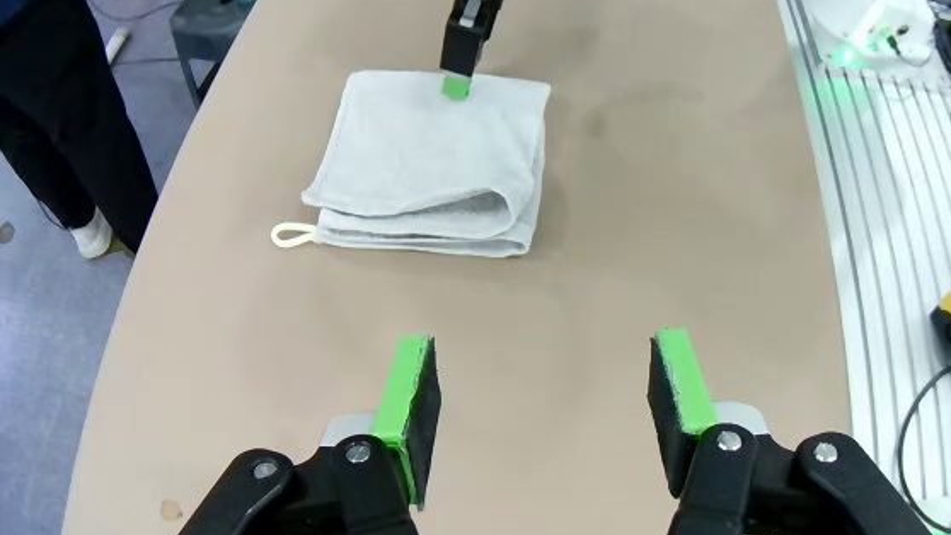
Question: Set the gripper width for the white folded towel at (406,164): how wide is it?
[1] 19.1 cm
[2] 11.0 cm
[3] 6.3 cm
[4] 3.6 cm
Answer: 1

